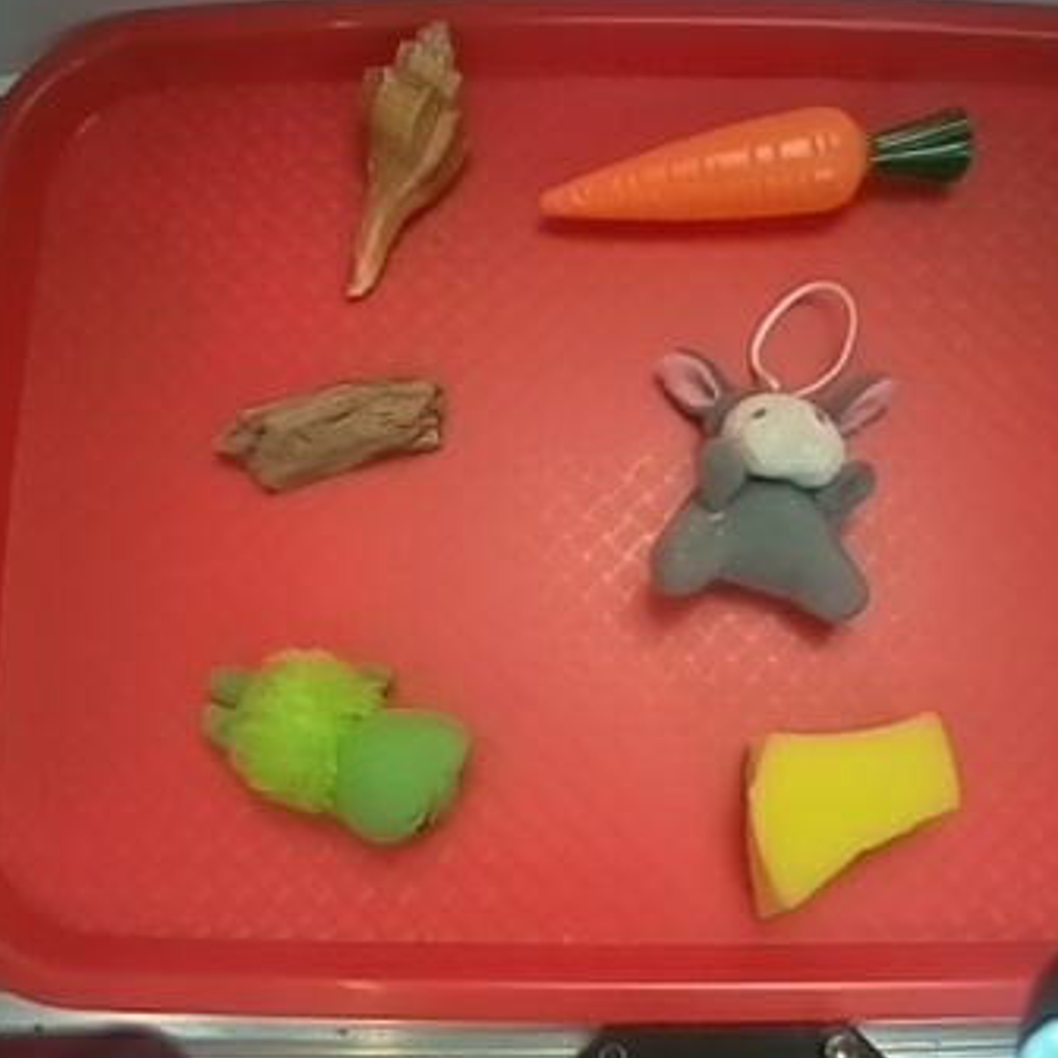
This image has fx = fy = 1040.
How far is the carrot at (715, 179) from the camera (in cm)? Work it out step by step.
Actual size ≈ 12.7 cm
Edge pixels: (545, 214), (971, 129)
Size in pixels = √((971 - 545)² + (214 - 129)²) = 434 px
Distance from the camera = focal length · actual size / size in pixels = 1040 · 12.7 / 434 = 30.4 cm
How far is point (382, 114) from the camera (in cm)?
29.9
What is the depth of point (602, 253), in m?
0.309
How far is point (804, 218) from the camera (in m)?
0.312
